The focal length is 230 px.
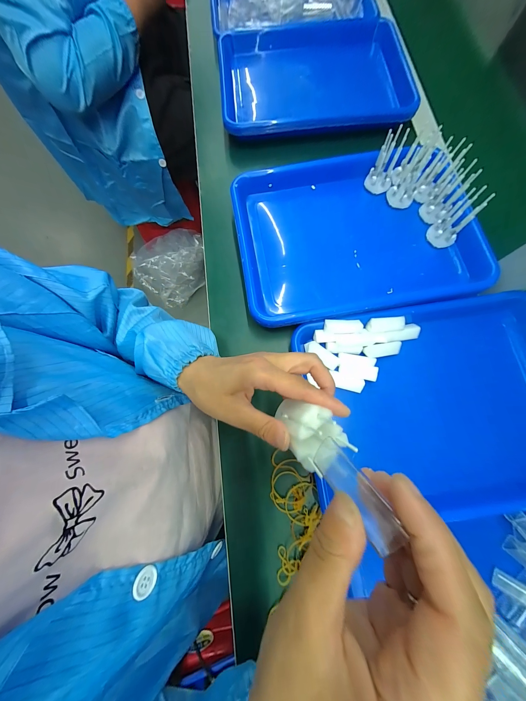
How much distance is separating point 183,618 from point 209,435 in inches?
7.69

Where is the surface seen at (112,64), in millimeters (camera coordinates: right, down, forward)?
(-317, -604, 494)

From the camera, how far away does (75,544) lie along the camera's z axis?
0.505 feet

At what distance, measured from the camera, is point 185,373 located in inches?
9.00

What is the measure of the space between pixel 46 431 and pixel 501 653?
46.2cm

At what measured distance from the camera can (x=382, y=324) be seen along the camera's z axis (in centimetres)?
30.8

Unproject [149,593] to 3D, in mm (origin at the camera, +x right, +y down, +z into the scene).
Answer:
(-90, 193, 185)

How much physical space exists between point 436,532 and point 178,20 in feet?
3.77

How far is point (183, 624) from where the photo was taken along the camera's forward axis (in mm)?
257

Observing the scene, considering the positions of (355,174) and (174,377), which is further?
(355,174)

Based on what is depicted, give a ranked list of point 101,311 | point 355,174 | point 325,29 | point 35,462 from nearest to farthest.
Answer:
point 35,462, point 101,311, point 355,174, point 325,29

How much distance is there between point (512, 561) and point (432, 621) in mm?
330

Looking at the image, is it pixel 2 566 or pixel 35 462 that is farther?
pixel 35 462

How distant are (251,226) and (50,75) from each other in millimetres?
583

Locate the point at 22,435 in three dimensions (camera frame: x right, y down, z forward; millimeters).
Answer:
(-151, 53, 147)

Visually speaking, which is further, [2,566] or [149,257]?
[149,257]

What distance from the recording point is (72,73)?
0.49m

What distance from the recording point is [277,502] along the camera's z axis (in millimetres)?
282

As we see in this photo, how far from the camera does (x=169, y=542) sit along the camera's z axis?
0.704 ft

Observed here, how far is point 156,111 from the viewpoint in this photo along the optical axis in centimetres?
65.9

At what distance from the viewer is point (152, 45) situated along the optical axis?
602 millimetres

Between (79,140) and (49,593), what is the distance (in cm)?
102.0

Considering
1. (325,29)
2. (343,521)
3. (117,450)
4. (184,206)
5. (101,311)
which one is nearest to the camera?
(343,521)
